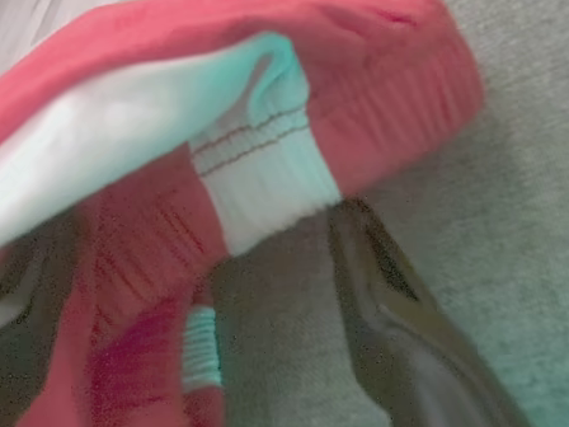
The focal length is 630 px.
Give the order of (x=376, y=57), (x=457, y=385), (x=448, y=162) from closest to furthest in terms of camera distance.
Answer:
(x=457, y=385)
(x=376, y=57)
(x=448, y=162)

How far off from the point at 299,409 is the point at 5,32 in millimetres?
2165

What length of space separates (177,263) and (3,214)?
3.4 centimetres

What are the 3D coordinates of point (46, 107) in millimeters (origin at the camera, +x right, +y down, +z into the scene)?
(-37, -17, 93)

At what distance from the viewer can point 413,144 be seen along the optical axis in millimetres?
103

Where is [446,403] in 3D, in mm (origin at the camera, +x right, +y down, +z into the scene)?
(18, 21, 74)

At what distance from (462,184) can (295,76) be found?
46 mm

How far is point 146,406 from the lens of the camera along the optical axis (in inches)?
4.42

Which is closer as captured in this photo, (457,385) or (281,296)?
(457,385)

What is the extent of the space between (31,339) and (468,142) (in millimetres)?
90

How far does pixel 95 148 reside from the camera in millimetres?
85

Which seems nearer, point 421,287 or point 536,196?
point 421,287

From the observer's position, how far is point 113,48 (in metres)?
0.093

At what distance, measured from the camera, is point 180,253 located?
0.356 feet

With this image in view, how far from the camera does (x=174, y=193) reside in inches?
4.11

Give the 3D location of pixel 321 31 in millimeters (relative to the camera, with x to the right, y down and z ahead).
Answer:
(6, -27, 94)

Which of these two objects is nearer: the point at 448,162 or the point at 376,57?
the point at 376,57

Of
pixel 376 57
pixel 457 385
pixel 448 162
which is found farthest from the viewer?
pixel 448 162

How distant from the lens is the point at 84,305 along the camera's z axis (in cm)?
11.0

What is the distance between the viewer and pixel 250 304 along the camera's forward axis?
0.461ft

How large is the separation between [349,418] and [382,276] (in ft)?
0.113

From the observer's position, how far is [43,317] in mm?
85
